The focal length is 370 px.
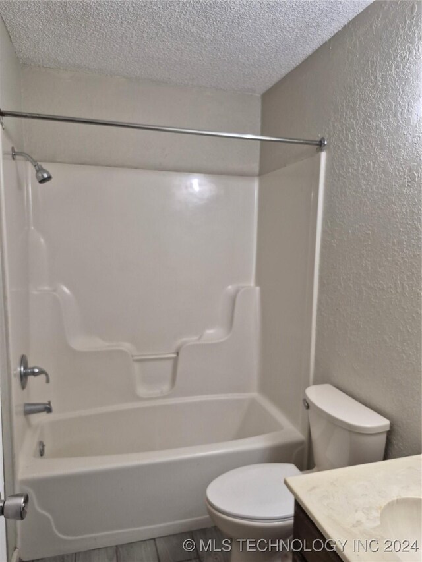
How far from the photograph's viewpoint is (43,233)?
2221mm

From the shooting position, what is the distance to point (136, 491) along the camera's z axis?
1780 mm

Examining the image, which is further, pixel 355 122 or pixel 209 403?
pixel 209 403

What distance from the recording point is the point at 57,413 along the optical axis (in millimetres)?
2232

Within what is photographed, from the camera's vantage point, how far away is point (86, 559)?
68.3 inches

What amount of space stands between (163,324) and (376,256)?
58.0 inches

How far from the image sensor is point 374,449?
1.37m

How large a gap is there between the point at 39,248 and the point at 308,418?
176 cm

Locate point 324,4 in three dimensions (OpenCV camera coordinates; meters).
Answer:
(0.45, -1.10, 1.49)

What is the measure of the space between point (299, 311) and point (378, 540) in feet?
4.18

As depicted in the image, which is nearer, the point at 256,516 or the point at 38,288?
the point at 256,516

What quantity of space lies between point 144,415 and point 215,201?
1473 millimetres

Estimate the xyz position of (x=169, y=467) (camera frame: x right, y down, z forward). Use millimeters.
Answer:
(-198, 897, 1796)

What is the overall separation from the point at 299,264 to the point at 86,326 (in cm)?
136

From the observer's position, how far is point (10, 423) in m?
1.57

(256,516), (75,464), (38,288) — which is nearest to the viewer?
(256,516)

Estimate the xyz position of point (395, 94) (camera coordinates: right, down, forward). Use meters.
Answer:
(0.67, -0.68, 1.36)

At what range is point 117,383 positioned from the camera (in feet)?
7.72

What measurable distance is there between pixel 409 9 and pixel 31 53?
1.80 m

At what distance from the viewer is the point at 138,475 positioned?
1764 millimetres

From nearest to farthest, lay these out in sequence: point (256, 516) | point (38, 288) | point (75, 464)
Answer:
point (256, 516) → point (75, 464) → point (38, 288)

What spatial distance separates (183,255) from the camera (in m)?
2.50

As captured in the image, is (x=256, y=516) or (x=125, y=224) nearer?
(x=256, y=516)
